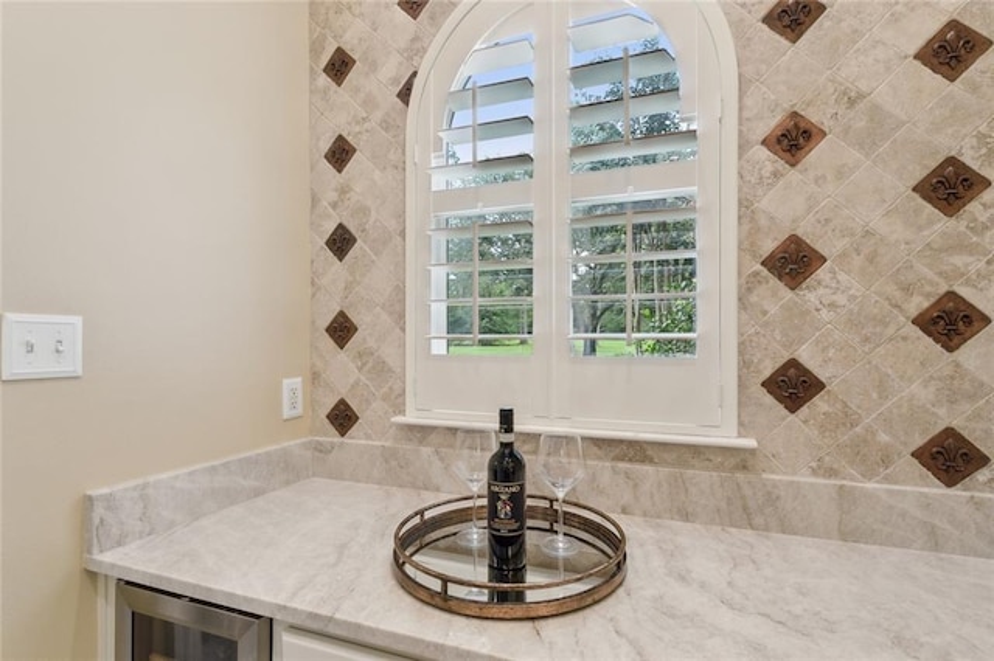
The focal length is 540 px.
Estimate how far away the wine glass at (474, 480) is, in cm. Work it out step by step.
Endpoints: (476, 430), (466, 547)
True size ≈ 25.9 cm
Size in the image = √((476 - 466)² + (547 - 430)²) = 117 px
Depth = focal length · true size / size in the image = 540 · 25.9 / 117 = 119.5 cm
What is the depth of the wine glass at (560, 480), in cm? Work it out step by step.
Endpoints: (561, 433), (561, 559)
True size ≈ 25.9 cm
Size in the image = 559 - 433 = 126 px
Depth = focal length · true size / size in the image = 540 · 25.9 / 126 = 111.0 cm
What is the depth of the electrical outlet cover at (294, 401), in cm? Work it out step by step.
Endpoints: (292, 377), (292, 419)
True size ≈ 12.5 cm
Size in the image = 419 - 377 = 42 px
Depth = focal length · true size / size in the image = 540 · 12.5 / 42 = 160.7 cm
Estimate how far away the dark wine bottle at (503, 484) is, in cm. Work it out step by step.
Endpoints: (506, 407), (506, 578)
True size ≈ 32.0 cm
Size in the image = 578 - 407 = 171 px
Depth = focal length · true size / size in the image = 540 · 32.0 / 171 = 101.1 cm
